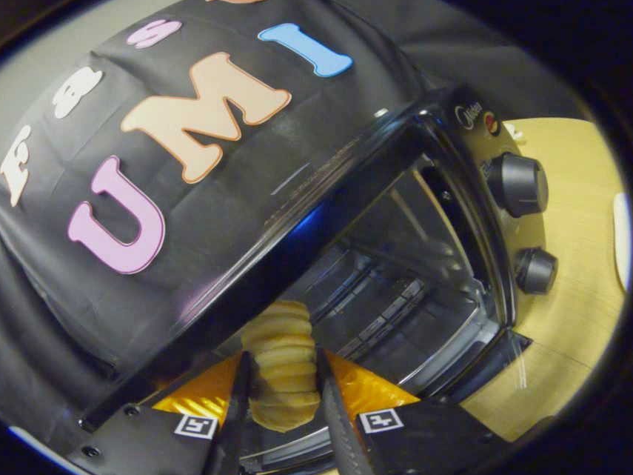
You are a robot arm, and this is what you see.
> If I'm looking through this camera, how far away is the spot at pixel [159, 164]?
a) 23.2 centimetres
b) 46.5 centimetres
b
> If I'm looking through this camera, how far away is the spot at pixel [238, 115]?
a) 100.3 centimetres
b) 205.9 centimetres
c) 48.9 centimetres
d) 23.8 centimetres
c
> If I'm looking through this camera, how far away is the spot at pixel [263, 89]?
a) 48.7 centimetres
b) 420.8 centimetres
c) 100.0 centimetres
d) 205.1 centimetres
a
